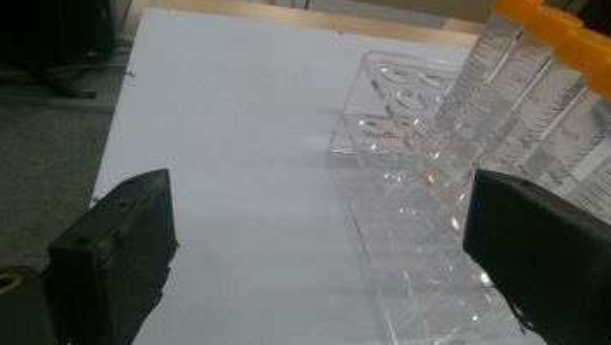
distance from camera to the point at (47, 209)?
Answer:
36.4 inches
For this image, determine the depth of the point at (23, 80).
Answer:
47.7 inches
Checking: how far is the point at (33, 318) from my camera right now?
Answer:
2.0 inches
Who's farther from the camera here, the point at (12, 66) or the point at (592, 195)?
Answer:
the point at (12, 66)
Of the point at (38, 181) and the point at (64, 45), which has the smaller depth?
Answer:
the point at (38, 181)
